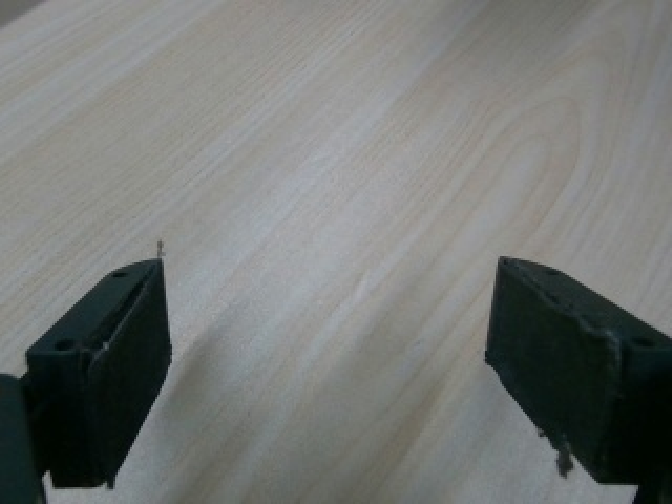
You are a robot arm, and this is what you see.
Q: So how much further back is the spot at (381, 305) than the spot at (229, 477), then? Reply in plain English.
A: Behind the spot at (229, 477), at a greater camera distance, sits the spot at (381, 305), by 23 mm.
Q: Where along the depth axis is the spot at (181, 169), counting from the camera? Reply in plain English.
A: Looking through the camera, the spot at (181, 169) is about 139 mm away.
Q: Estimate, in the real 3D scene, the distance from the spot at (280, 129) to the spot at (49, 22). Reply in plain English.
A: From the spot at (280, 129) to the spot at (49, 22) it is 100 mm.
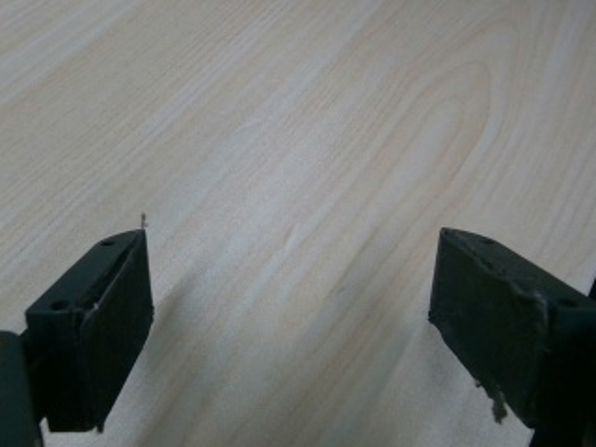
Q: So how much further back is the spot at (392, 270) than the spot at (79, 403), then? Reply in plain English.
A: Behind the spot at (79, 403), at a greater camera distance, sits the spot at (392, 270), by 63 mm.
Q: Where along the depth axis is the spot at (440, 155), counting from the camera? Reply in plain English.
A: Looking through the camera, the spot at (440, 155) is about 142 mm away.
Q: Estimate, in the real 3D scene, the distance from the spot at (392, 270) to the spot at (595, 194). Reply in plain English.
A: From the spot at (392, 270) to the spot at (595, 194) it is 76 mm.
